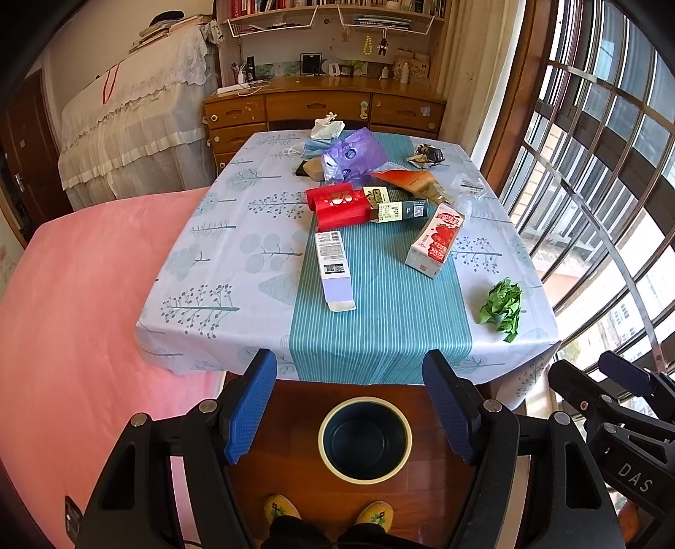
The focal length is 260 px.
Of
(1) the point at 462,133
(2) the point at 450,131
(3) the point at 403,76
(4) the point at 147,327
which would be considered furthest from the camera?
(3) the point at 403,76

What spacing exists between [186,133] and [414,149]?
1.178 meters

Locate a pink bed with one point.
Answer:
[76, 296]

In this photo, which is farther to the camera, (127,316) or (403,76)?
(403,76)

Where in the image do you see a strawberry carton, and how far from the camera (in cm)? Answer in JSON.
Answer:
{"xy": [437, 247], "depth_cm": 34.2}

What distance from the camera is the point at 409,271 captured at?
1.203 feet

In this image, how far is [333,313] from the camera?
1.054 ft

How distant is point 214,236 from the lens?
0.393 m

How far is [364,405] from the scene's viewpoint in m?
0.678

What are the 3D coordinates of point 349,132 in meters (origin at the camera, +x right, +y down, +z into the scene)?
(0.000, -0.465, 0.668)

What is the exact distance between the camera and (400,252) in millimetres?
388

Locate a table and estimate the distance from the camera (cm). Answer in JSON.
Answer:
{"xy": [220, 270], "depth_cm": 35.1}

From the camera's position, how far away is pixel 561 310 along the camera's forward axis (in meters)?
0.605

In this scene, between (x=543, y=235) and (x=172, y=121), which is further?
(x=172, y=121)

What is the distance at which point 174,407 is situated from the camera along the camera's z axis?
0.374 m

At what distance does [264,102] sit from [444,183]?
982 millimetres

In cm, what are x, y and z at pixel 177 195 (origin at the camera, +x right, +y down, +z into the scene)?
(-58.1, -31.9, 69.3)

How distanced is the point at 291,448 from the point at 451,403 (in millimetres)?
878

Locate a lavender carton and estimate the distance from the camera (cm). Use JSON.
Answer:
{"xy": [333, 266], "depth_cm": 31.9}

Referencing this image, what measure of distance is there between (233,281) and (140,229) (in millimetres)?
574

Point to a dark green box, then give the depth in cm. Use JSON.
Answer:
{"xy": [399, 207], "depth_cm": 38.4}

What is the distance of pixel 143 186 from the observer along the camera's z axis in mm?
1140

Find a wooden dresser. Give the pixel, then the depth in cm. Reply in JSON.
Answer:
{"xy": [321, 110], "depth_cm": 98.9}
